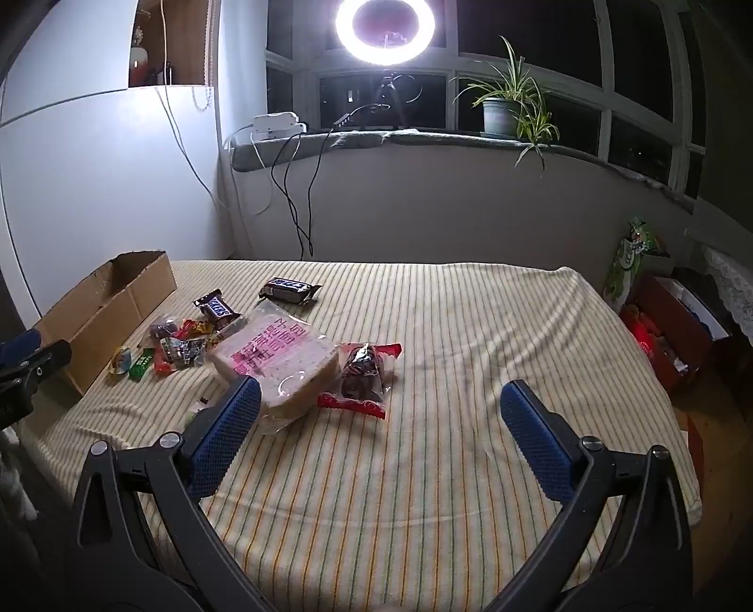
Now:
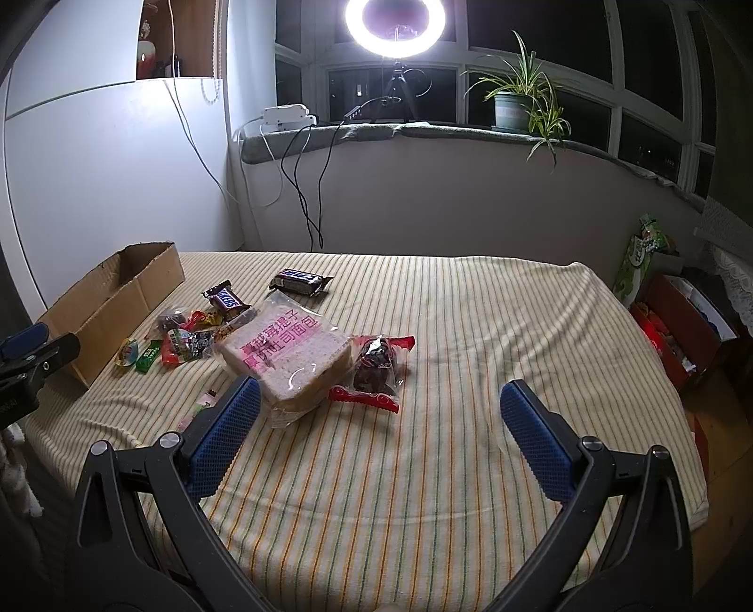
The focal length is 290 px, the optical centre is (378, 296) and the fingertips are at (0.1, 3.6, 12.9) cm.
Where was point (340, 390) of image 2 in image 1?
[329, 396]
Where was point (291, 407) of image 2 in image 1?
[280, 414]
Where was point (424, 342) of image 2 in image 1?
[411, 350]
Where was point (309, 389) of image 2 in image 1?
[298, 396]
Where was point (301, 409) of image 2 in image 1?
[291, 416]
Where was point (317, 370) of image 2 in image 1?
[305, 377]
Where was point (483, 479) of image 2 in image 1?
[470, 483]
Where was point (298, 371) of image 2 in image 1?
[286, 379]
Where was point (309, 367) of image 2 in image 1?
[298, 375]
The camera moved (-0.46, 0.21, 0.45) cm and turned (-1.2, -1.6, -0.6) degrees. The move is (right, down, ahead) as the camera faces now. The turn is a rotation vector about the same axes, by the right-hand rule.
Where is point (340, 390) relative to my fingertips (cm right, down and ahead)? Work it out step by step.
Same point in image 1: (329, 396)
Lens distortion: small
With the camera's turn undone = (329, 396) rotated by (1.2, 1.6, 0.6) degrees = (337, 388)
Shift in x = 337 - 340 = -3 px, too small to triangulate
Estimated depth ≈ 21.1 cm
Right of the camera ≈ -2.8 cm
Down from the camera ≈ 7.1 cm
Offset = (right, down, depth) - fingertips = (-2.8, 7.1, 21.1) - (0.1, 3.6, 12.9) = (-2.9, 3.5, 8.2) cm
Between the fingers? no
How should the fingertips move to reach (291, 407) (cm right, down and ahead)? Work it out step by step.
Same point in image 1: (280, 414)
Lens distortion: too large to triangulate
Estimated depth ≈ 18.7 cm
Right of the camera ≈ -6.1 cm
Down from the camera ≈ 7.8 cm
Offset = (right, down, depth) - fingertips = (-6.1, 7.8, 18.7) - (0.1, 3.6, 12.9) = (-6.2, 4.2, 5.8) cm
Between the fingers? no
